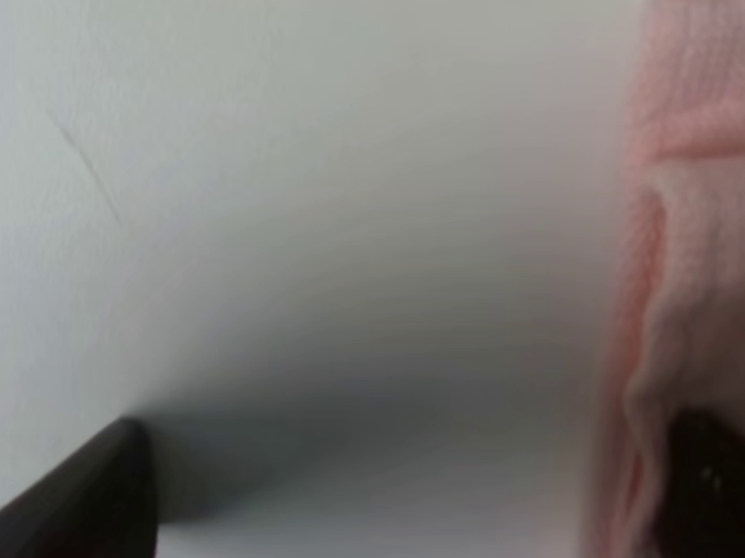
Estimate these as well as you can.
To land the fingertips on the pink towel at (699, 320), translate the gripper 41 millimetres right, 25 millimetres up and 6 millimetres back.
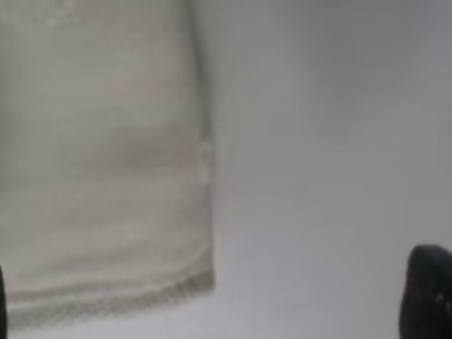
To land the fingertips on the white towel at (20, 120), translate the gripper 40 millimetres left, 18 millimetres up and 35 millimetres forward.
